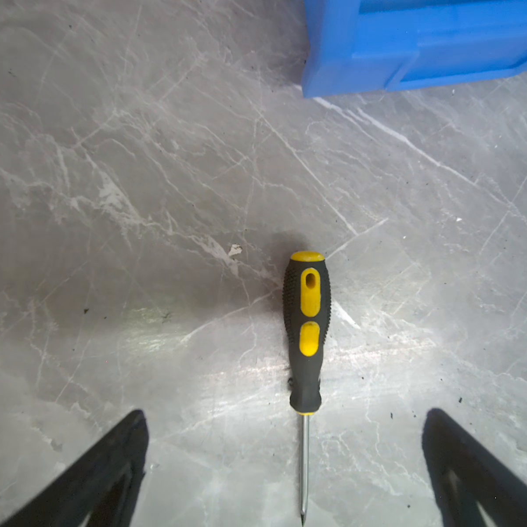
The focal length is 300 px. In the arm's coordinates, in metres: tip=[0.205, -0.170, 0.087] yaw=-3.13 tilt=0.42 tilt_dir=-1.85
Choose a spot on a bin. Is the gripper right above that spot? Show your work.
Bin: at (356, 59)
Going straight down, the gripper lands at: (270, 342)
Error right in the image ≈ 0.029 m
Error up in the image ≈ 0.120 m
Image right, in the arm's axes = (cos(yaw), sin(yaw)) = (cos(-3.13), sin(-3.13)) = (-1.000, -0.012)
Image up, in the arm's axes = (-sin(yaw), cos(yaw)) = (0.012, -1.000)
Move = error right * image right + error up * image up = 0.029 * (-1.000, -0.012) + 0.120 * (0.012, -1.000) = (-0.028, -0.120) m
Target = tip + move = (0.205, -0.170) + (-0.028, -0.120) = (0.177, -0.290) m
Length of the move = sqrt((-0.028)^2 + (-0.120)^2) = 0.123 m
Lined up (within 0.02 m)? 0.123 >= 0.02, so no
